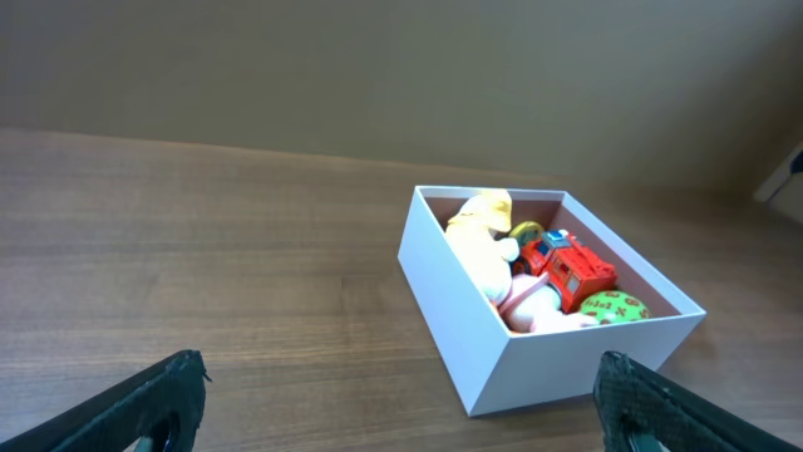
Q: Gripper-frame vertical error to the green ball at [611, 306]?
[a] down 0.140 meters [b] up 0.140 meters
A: a
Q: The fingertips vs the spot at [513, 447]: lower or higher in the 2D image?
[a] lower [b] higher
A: b
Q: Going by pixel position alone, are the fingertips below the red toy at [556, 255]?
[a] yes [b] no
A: a
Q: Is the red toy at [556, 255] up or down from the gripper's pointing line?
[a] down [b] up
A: a
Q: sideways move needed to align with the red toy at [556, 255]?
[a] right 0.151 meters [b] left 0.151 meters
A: a
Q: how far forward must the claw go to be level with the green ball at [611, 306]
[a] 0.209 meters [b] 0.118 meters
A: a
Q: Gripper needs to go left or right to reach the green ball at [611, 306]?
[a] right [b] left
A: a
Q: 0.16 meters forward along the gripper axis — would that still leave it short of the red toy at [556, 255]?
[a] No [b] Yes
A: b
